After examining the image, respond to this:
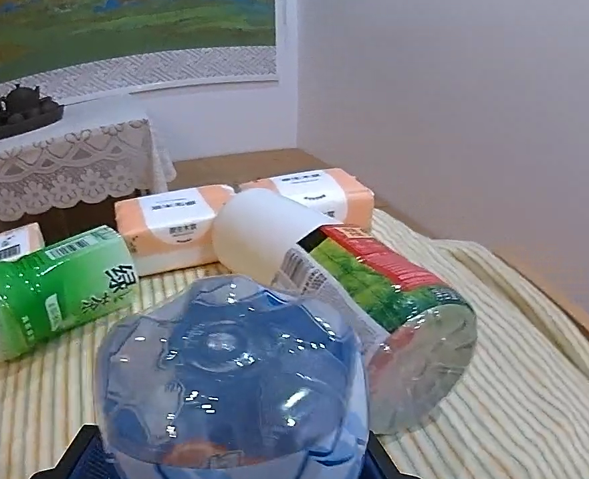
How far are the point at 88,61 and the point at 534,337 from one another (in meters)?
1.619

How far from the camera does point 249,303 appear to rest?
0.094m

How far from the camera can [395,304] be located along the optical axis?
17.4 centimetres

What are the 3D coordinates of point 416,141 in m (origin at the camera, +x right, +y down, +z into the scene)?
(0.367, -0.302, 1.182)

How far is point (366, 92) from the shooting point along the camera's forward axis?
134.9 cm

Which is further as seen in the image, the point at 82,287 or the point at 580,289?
the point at 580,289

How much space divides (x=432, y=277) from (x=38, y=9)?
1.647 metres

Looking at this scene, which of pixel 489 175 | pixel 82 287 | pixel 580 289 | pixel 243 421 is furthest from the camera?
pixel 489 175

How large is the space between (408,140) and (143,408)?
49.41 inches

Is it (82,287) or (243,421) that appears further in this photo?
(82,287)

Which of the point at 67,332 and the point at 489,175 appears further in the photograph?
the point at 489,175

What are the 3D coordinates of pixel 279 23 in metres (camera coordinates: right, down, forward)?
(-0.027, -0.927, 1.591)

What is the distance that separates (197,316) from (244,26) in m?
1.722

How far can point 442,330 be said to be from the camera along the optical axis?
17.9 centimetres

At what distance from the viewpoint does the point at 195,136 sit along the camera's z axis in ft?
5.484

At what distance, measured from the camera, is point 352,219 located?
1.234ft

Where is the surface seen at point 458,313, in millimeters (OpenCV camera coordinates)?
(77, 31, 181)

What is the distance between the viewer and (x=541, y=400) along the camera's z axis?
0.231 meters

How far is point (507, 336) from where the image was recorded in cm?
29.0

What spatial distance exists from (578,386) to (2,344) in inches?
16.10

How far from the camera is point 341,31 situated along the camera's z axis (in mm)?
1375

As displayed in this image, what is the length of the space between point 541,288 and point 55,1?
5.472 feet

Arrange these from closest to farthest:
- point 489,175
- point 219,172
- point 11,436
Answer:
1. point 11,436
2. point 489,175
3. point 219,172
